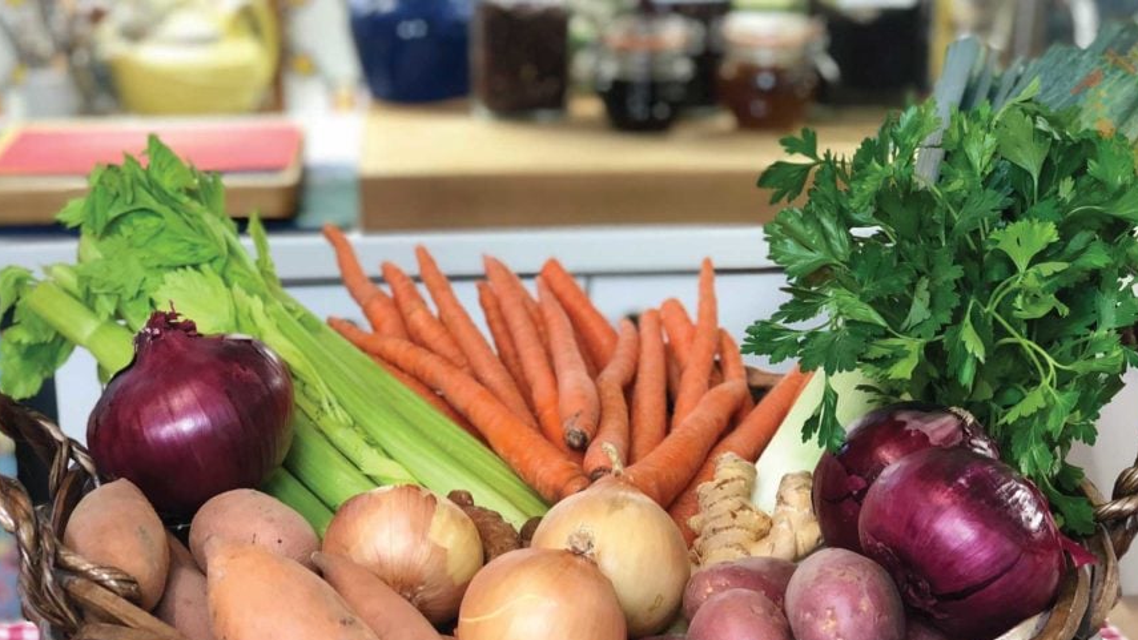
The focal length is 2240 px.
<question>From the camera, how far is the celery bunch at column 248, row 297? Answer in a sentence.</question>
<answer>The distance from the camera to the celery bunch at column 248, row 297 is 124 centimeters.</answer>
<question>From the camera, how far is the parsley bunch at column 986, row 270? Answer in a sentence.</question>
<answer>The distance from the camera to the parsley bunch at column 986, row 270 is 102 centimeters.</answer>
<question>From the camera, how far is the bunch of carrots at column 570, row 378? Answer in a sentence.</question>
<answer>The distance from the camera to the bunch of carrots at column 570, row 378 is 133 centimeters.</answer>
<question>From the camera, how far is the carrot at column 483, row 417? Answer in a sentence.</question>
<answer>The distance from the camera to the carrot at column 483, row 417 is 130 centimeters.</answer>
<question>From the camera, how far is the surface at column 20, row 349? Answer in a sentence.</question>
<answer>The distance from the camera to the surface at column 20, row 349 is 124 centimeters.</answer>
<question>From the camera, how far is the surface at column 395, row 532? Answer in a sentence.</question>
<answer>The distance from the camera to the surface at column 395, row 532 is 104 centimeters.</answer>
